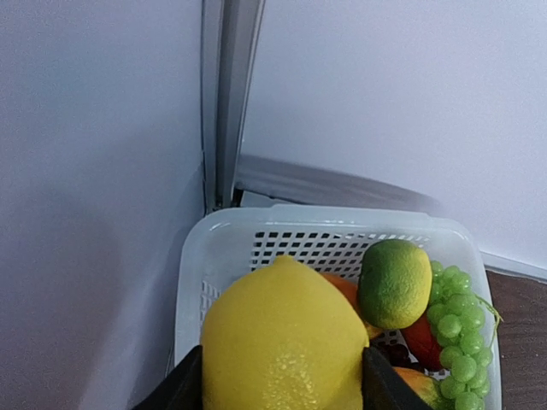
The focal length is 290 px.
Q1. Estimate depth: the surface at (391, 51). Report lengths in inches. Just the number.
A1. 6.2

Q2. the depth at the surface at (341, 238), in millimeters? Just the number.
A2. 228

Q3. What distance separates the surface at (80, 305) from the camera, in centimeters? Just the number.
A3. 8.7

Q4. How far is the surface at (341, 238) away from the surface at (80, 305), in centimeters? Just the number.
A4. 18.9

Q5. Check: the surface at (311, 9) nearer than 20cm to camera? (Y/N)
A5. Y

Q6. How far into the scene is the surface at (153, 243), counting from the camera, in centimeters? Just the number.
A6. 16.4

